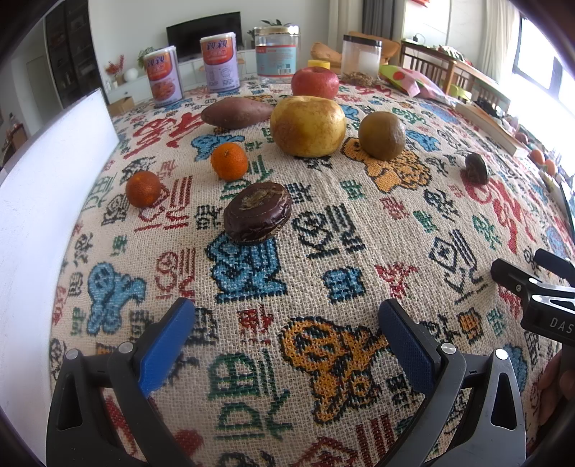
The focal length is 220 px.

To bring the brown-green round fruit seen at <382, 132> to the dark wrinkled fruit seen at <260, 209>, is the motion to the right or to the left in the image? left
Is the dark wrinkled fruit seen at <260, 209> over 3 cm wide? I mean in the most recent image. Yes
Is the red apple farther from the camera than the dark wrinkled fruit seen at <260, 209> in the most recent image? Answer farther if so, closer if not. farther
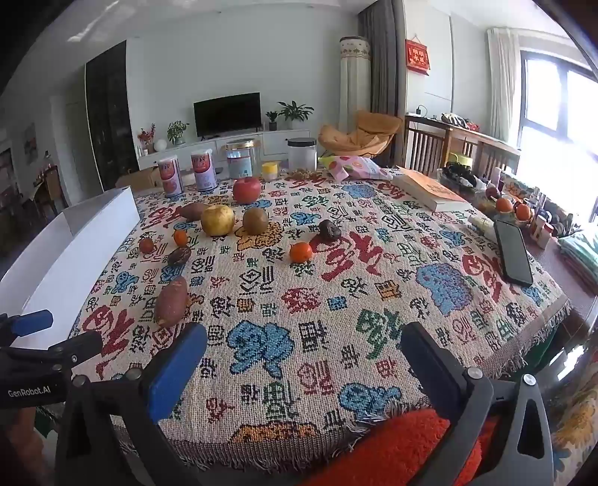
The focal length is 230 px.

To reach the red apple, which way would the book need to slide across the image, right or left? left
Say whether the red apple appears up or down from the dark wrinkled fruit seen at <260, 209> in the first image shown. up
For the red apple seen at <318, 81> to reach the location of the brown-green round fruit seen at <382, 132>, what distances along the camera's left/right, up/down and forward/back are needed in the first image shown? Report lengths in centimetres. right 4.3, down 10.7, back 6.5
